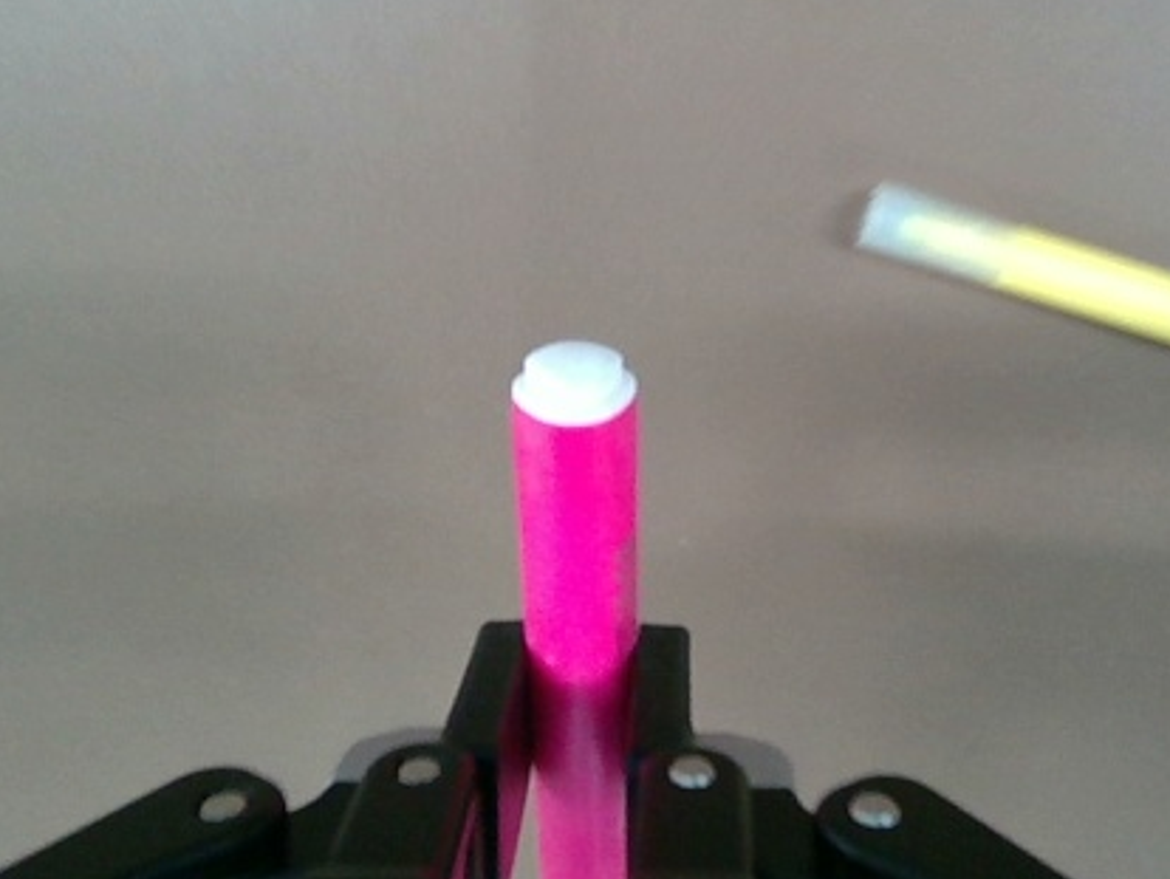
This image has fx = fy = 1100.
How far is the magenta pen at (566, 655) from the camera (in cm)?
13.8
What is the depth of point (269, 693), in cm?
29.6
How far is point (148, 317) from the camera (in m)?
0.281
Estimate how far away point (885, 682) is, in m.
0.287
